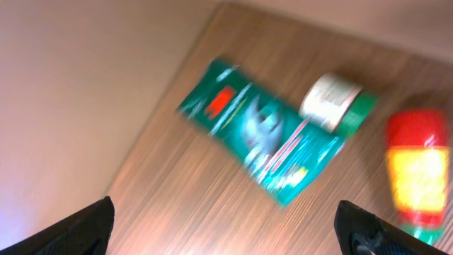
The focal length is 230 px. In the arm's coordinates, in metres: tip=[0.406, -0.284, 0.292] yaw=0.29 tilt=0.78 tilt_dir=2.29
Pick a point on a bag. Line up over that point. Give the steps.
Bag: at (284, 148)
Spot straight below the gripper: (295, 194)
Error right in the picture ≈ -0.013 m
Error up in the picture ≈ 0.074 m
Picture right, in the arm's axes = (cos(yaw), sin(yaw)) = (cos(0.29), sin(0.29)) = (0.958, 0.286)
Picture up, in the arm's axes = (-sin(yaw), cos(yaw)) = (-0.286, 0.958)
Move = error right * picture right + error up * picture up = -0.013 * (0.958, 0.286) + 0.074 * (-0.286, 0.958) = (-0.034, 0.067) m
Target = tip + move = (0.406, -0.284) + (-0.034, 0.067) = (0.372, -0.217) m
Distance to move = sqrt((-0.034)^2 + 0.067^2) = 0.075 m
Lined up to begin with (within 0.02 m)? 0.075 >= 0.02, so no
